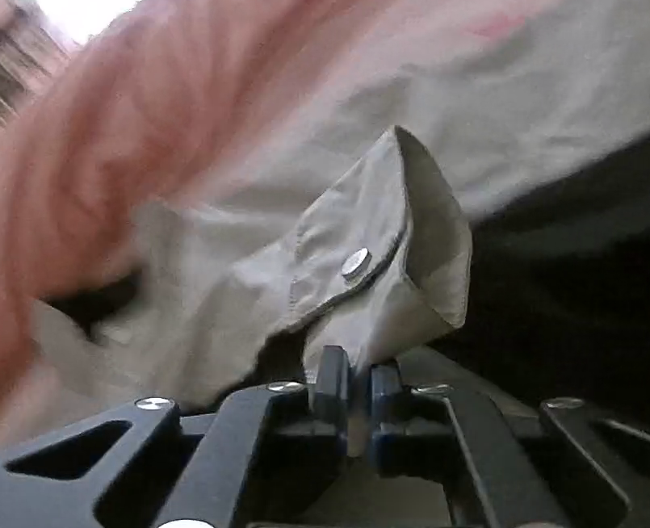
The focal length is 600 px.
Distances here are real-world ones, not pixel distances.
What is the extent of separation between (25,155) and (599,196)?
61.5 cm

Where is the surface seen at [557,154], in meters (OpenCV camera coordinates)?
(0.087, -0.041, 0.210)

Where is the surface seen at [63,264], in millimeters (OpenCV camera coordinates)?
(-296, 4, 631)

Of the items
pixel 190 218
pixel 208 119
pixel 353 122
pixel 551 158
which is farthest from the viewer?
pixel 208 119

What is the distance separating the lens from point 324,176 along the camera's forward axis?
310mm

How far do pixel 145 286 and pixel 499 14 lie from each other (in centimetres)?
28.2

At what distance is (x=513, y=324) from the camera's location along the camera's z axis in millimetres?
181

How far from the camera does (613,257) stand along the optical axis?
6.15 inches

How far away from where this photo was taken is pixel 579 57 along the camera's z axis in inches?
9.28

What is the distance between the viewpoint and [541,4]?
29.6cm

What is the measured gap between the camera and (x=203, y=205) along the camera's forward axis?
1.368 ft

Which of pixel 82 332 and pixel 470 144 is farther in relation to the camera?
pixel 82 332

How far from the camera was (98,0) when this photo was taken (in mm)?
2497

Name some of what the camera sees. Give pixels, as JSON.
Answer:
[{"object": "metal snap button", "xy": [357, 261]}]

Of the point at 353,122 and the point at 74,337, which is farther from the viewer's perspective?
the point at 74,337

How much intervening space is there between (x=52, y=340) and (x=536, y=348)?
0.383 metres

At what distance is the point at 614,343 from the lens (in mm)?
156

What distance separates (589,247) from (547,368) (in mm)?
39
